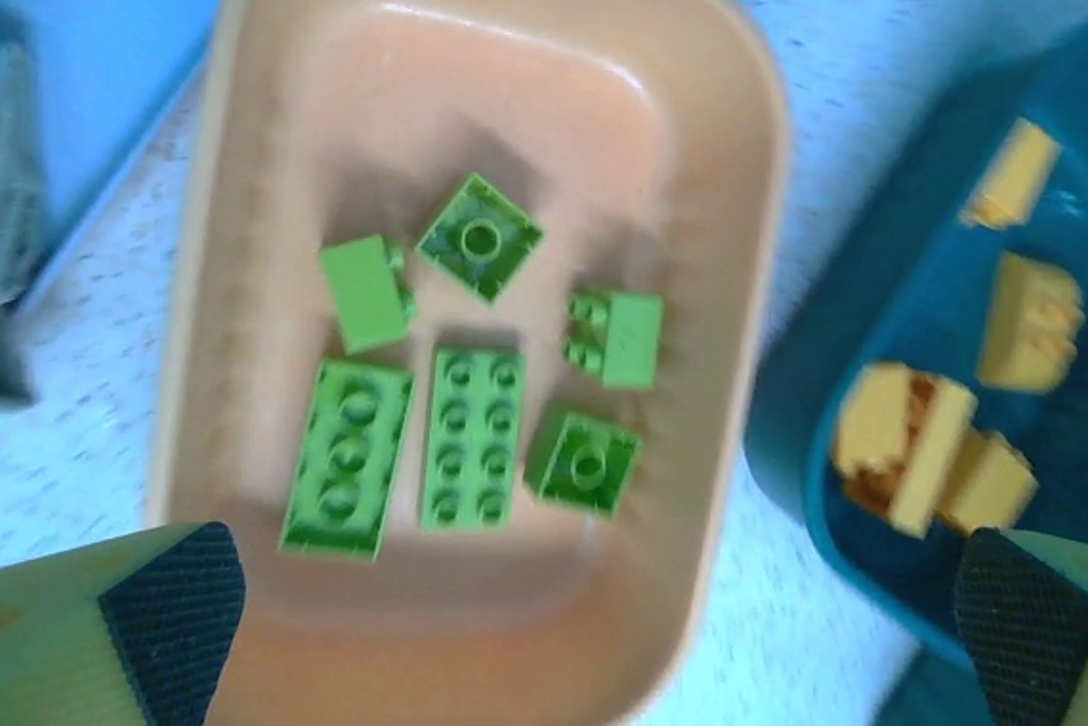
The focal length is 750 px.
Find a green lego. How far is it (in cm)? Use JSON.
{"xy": [361, 404], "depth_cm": 24.7}
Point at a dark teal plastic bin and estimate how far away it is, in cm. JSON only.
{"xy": [903, 293], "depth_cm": 25.3}
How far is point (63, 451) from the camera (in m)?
0.229
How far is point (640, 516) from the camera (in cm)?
27.4
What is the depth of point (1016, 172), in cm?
30.6
